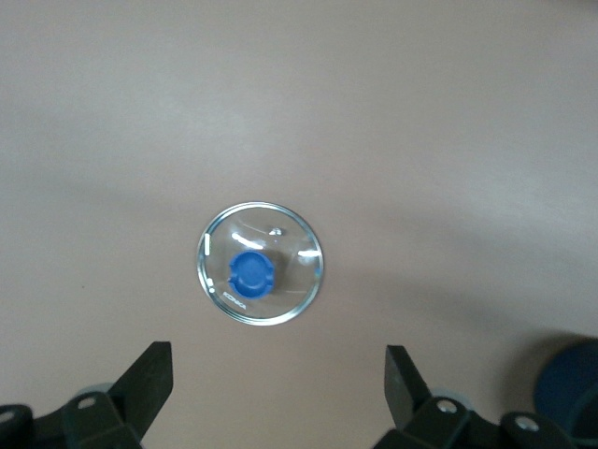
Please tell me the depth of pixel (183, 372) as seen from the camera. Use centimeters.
53.6 cm
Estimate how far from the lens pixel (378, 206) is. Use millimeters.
475 mm
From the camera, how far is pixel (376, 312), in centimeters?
49.7 cm
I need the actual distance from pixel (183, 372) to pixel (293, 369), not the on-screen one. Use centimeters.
16.6 cm
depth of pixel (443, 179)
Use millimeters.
463 mm
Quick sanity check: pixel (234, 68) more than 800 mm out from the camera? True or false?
false
